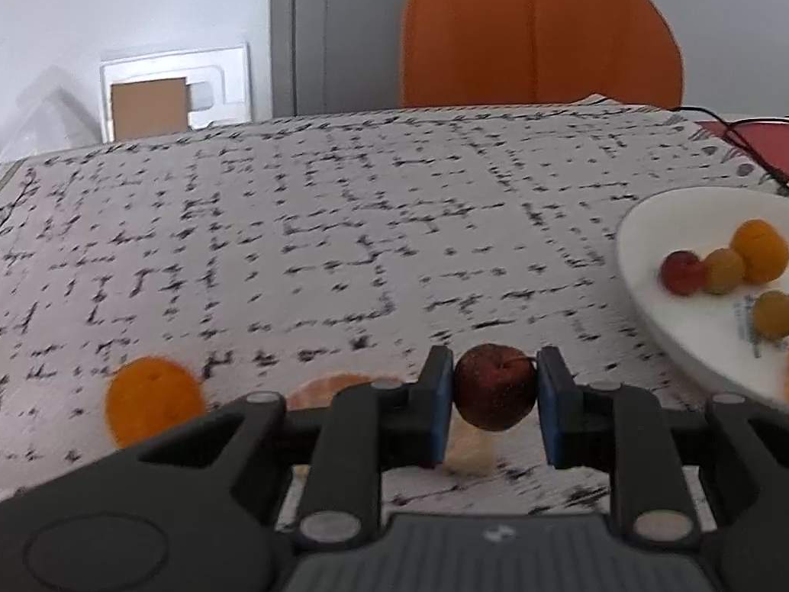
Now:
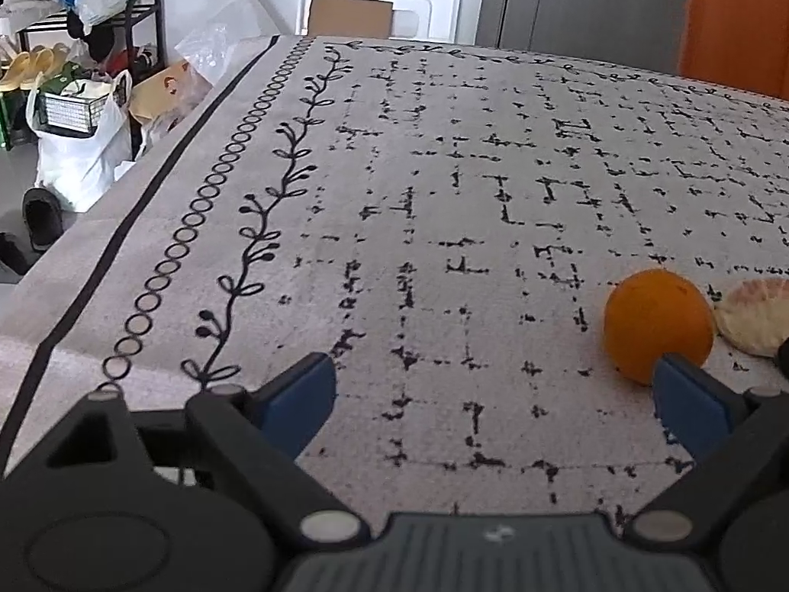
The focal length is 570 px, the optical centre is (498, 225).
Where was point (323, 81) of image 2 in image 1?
[10, 208]
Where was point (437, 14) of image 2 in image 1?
[229, 79]
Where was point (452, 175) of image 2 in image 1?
[70, 283]
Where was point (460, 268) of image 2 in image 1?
[43, 373]
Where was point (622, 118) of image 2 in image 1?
[260, 180]
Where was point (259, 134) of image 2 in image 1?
out of view
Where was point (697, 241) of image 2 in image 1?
[268, 304]
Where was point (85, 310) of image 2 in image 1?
out of view
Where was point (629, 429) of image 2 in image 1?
hidden
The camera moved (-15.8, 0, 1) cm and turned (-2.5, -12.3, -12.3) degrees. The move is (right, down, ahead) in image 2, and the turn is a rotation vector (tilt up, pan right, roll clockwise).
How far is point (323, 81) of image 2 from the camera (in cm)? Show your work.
In image 1: (10, 208)
Lens distortion: too large to triangulate
Estimated depth ~ 36.0 cm
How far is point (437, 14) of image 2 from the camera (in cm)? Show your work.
In image 1: (229, 79)
Lens distortion: too large to triangulate
Estimated depth ~ 157.1 cm
